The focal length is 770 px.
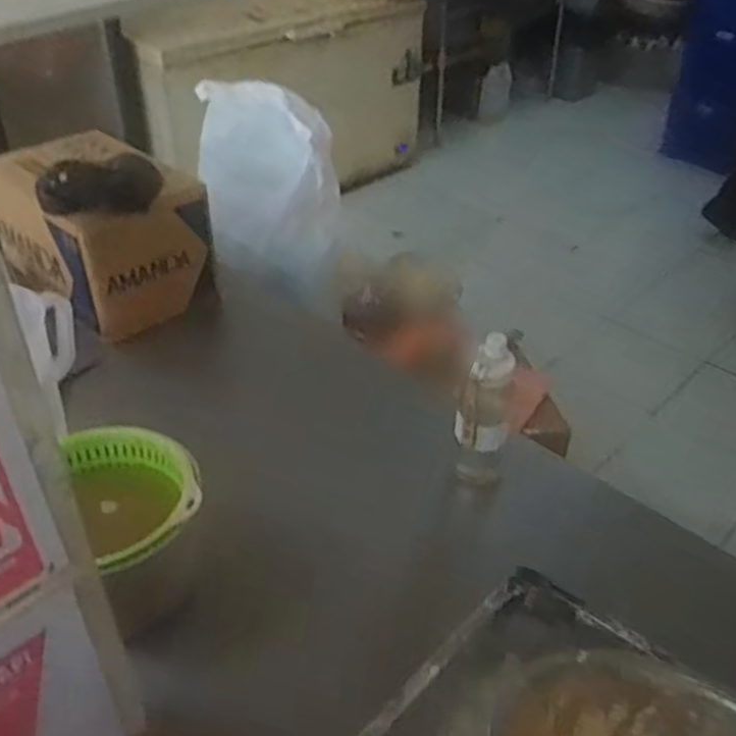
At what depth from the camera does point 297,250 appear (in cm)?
170.4

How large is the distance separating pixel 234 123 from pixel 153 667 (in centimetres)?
125.8

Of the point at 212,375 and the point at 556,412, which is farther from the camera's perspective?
the point at 556,412

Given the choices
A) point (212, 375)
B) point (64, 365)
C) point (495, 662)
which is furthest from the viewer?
point (212, 375)

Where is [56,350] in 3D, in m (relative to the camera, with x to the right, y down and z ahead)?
(-0.445, -0.025, 1.115)

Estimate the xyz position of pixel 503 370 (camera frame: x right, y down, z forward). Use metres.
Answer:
(0.180, 0.003, 1.016)

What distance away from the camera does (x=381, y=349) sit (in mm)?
2098

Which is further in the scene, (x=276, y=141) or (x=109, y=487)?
(x=276, y=141)

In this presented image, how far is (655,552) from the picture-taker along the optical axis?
33.94 inches

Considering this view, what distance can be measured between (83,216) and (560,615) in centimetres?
101.7

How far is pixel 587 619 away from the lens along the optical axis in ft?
2.535

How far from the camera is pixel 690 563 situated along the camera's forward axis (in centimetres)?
77.8

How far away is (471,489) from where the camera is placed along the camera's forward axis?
3.769 ft

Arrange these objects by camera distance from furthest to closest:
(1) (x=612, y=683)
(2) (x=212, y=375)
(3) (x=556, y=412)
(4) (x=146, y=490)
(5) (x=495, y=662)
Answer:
(3) (x=556, y=412), (2) (x=212, y=375), (4) (x=146, y=490), (5) (x=495, y=662), (1) (x=612, y=683)

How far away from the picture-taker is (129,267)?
1390 millimetres

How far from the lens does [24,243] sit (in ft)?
4.762

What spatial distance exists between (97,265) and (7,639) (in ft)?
3.187

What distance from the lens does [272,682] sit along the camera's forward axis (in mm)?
844

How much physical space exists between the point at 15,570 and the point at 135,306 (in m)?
0.995

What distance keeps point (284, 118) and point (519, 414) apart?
94.8cm

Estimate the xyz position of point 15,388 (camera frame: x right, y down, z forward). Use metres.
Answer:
(-0.189, 0.011, 0.419)

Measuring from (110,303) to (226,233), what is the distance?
0.467 meters
